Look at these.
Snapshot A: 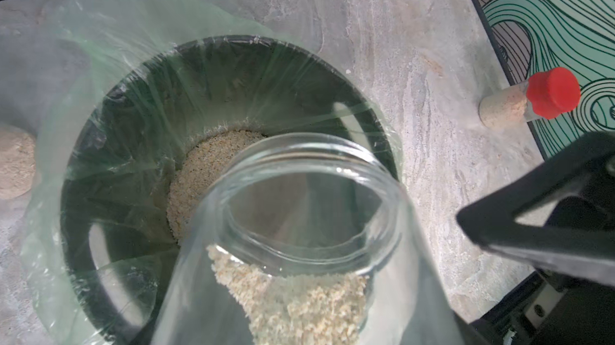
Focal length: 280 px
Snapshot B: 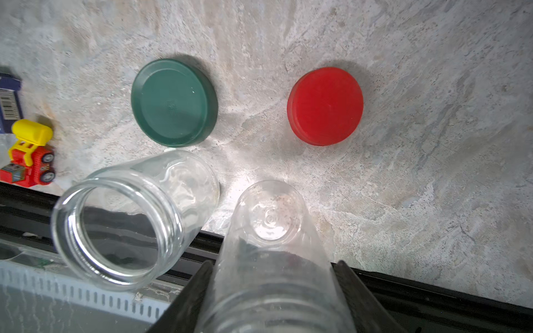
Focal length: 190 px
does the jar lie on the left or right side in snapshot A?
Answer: right
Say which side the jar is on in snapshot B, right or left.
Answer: left
